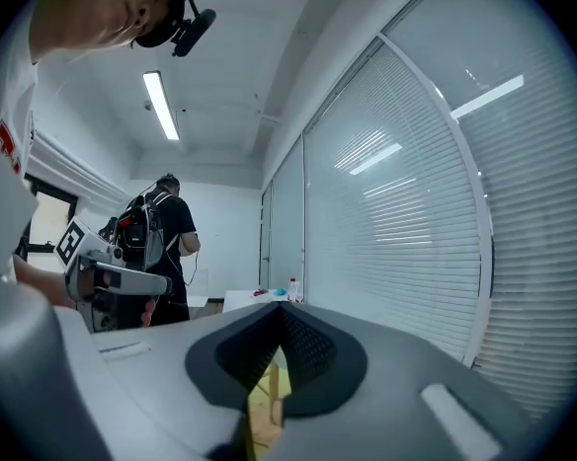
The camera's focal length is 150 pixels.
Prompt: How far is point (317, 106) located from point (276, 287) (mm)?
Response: about 2051 millimeters

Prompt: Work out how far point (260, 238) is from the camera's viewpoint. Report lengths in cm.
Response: about 316.0 centimeters

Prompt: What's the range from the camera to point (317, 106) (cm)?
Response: about 104.0 centimeters

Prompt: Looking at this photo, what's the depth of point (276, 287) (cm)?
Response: about 188.2 centimeters

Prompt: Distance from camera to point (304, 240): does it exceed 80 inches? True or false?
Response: false

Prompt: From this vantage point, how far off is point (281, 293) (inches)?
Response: about 50.8 inches

